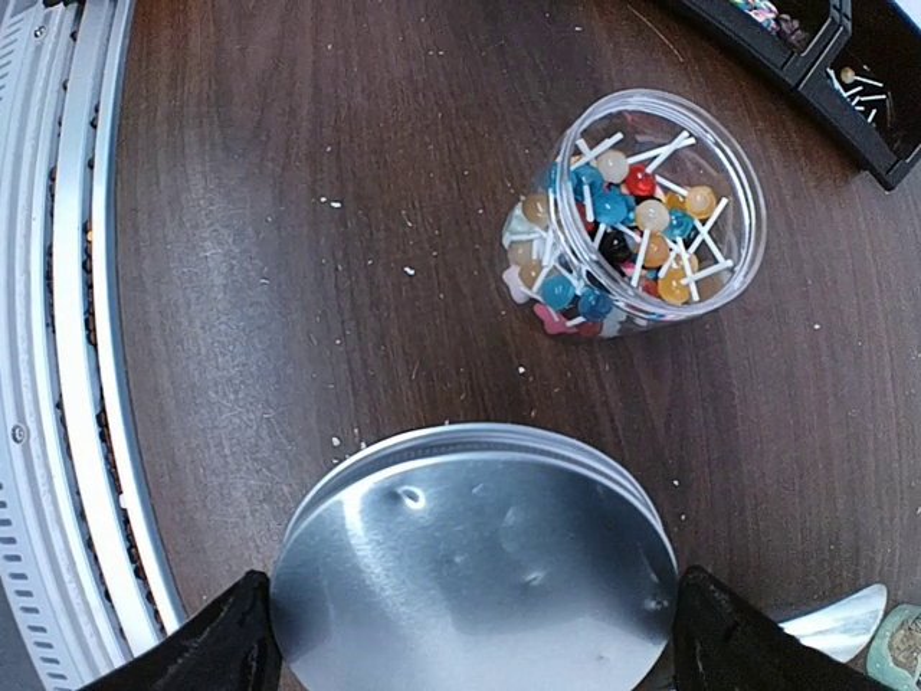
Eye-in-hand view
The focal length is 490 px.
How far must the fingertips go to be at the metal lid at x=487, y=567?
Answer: 1.7 cm
